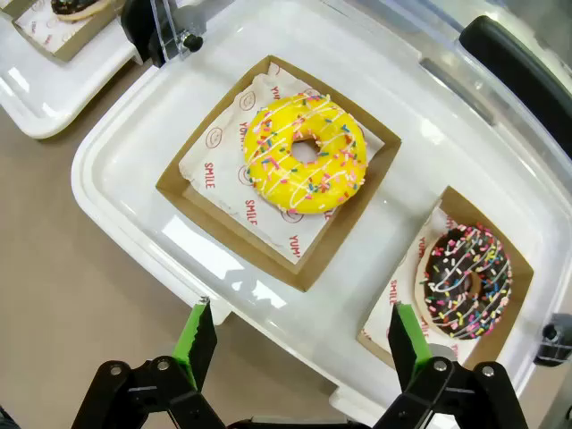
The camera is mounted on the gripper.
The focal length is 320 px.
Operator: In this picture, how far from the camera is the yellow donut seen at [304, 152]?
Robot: 24.9 cm
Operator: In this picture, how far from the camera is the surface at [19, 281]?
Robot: 21.7 cm
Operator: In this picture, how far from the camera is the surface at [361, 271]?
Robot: 25.0 cm
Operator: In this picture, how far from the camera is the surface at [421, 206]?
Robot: 26.6 cm
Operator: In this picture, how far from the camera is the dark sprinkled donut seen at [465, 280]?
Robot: 22.1 cm
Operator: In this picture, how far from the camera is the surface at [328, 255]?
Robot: 23.0 cm
